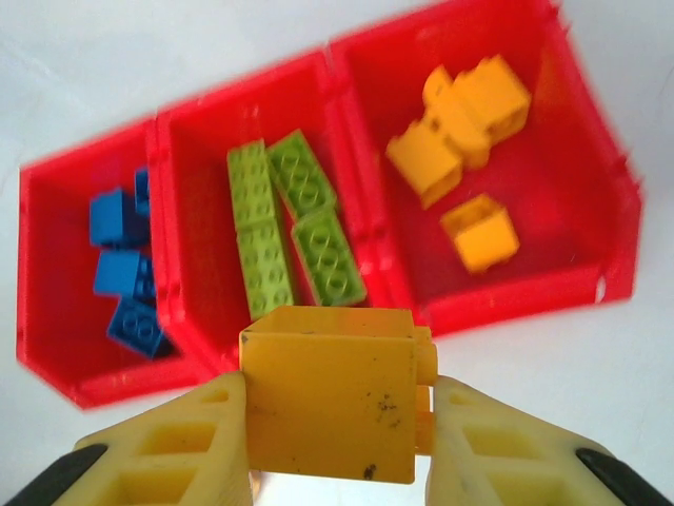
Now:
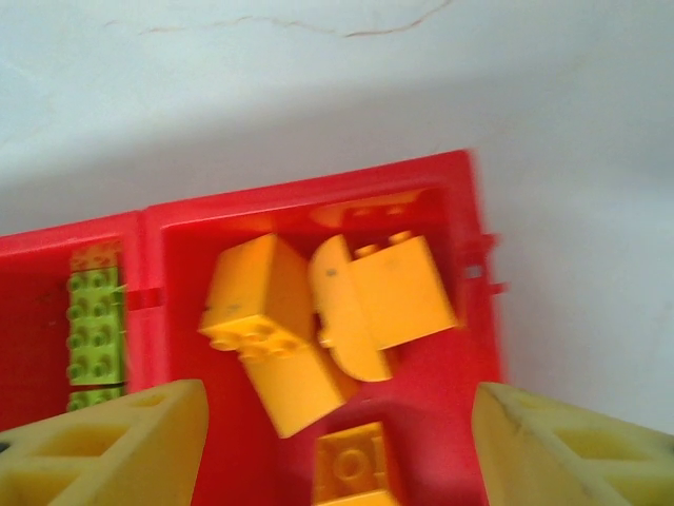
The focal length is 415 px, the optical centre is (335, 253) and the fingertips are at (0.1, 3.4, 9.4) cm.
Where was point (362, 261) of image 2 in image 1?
[459, 81]
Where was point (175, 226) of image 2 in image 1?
[354, 43]
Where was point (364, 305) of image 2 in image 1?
[466, 104]
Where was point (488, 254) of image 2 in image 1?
[559, 11]
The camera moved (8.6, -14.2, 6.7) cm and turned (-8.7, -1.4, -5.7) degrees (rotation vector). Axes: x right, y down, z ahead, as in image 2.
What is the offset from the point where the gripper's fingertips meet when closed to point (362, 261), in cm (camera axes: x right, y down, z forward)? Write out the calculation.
In image 1: (459, 81)
Lens distortion: small
Corrected for the turn = (459, 81) rotated by (8.7, 1.4, 5.7) degrees = (502, 15)
Parallax in y = 15 − 261 = -246 px
Pixels from centre = 15 − 253 = -238 px
Depth = (focal length × move down − pixels from centre × move ahead) ÷ parallax = (415 × (-14.2) − (-238) × 6.7) ÷ (-246) = (-5893 − (-1594.6)) ÷ (-246) = -4298.4 ÷ (-246) = 17.5 cm
Right of the camera = (x − centre x) × depth ÷ focal length = (362 − 335) × 17.5 ÷ 415 = 1.1 cm
Down from the camera = (y − centre y) × depth ÷ focal length = (261 − 253) × 17.5 ÷ 415 = 0.3 cm
Offset = (right, down, depth) − fingertips = (1.1, 0.3, 17.5) − (0.1, 3.4, 9.4) = (1.0, -3.1, 8.1) cm
Between the fingers? no
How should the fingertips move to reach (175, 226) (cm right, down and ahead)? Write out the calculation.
In image 1: (354, 43)
Lens distortion: small
Corrected for the turn = (354, 43) rotated by (8.7, 1.4, 5.7) degrees = (393, -40)
Parallax in y = -40 − 226 = -266 px
Pixels from centre = -40 − 253 = -293 px
Depth = (focal length × move down − pixels from centre × move ahead) ÷ parallax = (415 × (-14.2) − (-293) × 6.7) ÷ (-266) = (-5893 − (-1963.1)) ÷ (-266) = -3929.9 ÷ (-266) = 14.8 cm
Right of the camera = (x − centre x) × depth ÷ focal length = (175 − 335) × 14.8 ÷ 415 = -5.7 cm
Down from the camera = (y − centre y) × depth ÷ focal length = (226 − 253) × 14.8 ÷ 415 = -1.0 cm
Offset = (right, down, depth) − fingertips = (-5.7, -1.0, 14.8) − (0.1, 3.4, 9.4) = (-5.8, -4.4, 5.4) cm
Between the fingers? no
